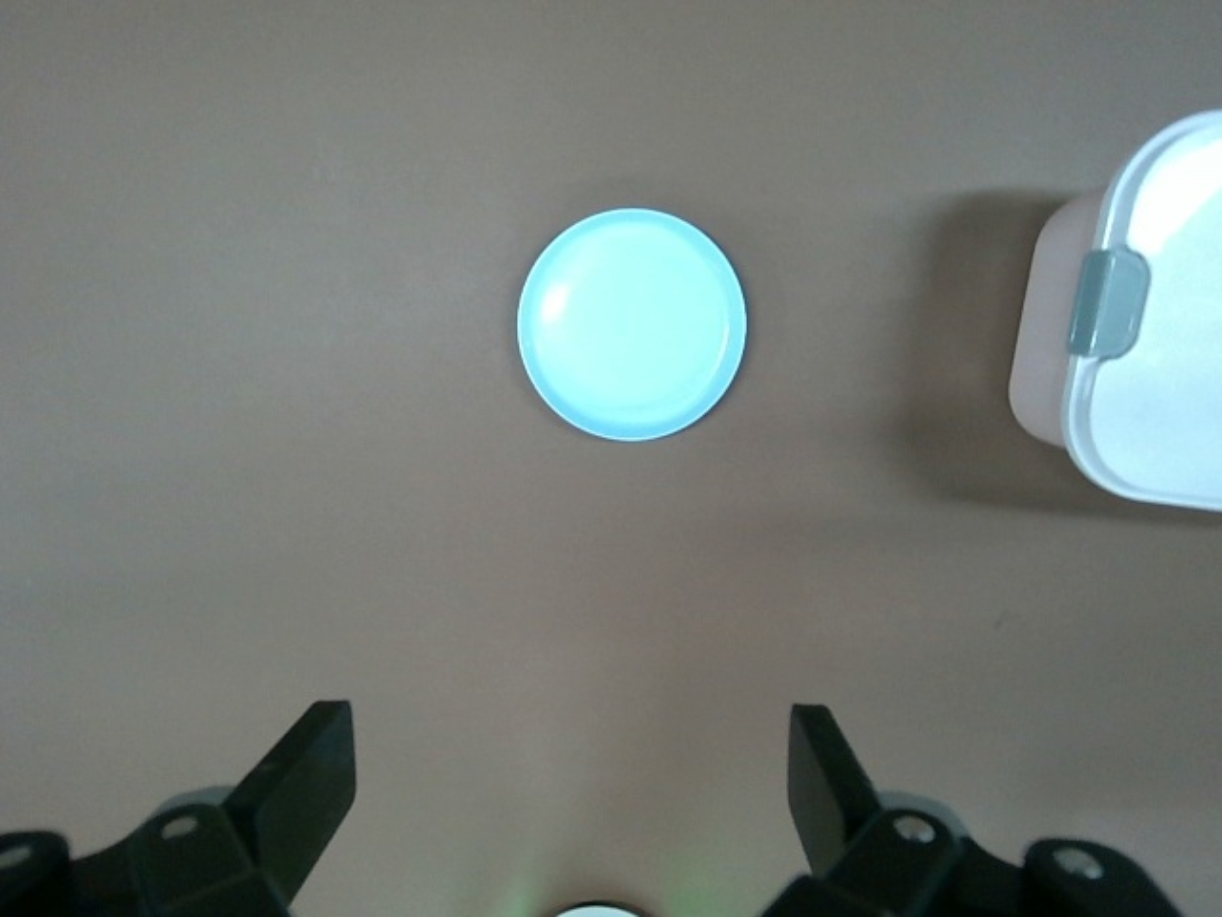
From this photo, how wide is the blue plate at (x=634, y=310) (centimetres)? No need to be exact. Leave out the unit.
19
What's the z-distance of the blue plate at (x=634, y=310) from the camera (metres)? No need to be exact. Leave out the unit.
0.61
